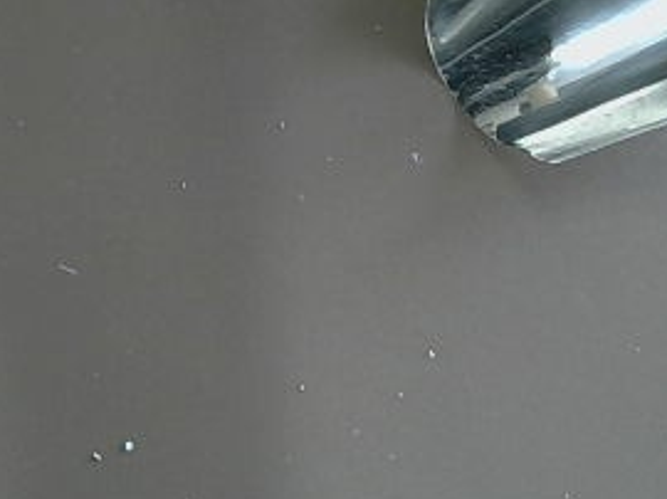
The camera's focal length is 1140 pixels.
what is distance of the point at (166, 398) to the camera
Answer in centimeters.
approx. 37.6 cm
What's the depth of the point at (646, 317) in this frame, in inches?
approx. 14.5 in
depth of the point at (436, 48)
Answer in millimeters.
approx. 354 mm
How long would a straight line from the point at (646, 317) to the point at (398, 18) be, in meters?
approx. 0.122 m
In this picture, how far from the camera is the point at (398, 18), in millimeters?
approx. 360 mm
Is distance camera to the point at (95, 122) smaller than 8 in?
no
